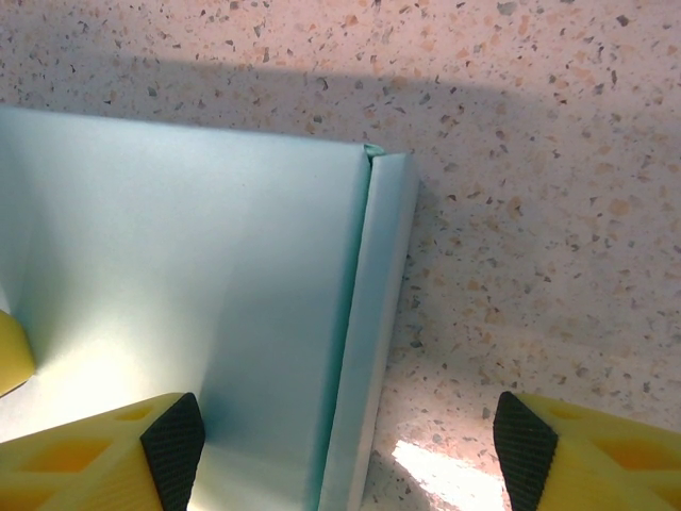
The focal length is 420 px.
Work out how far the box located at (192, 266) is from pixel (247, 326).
Just about 1.9 cm.

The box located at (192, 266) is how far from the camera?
The depth is 9.4 cm.

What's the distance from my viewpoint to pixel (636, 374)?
Somewhere near 10.3 cm.

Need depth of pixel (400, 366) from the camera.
Somewhere near 12.1 cm.

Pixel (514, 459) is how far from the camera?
The depth is 8.4 cm.

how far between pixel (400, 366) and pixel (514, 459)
About 4.2 cm.

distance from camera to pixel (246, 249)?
I'd say 9.1 cm.

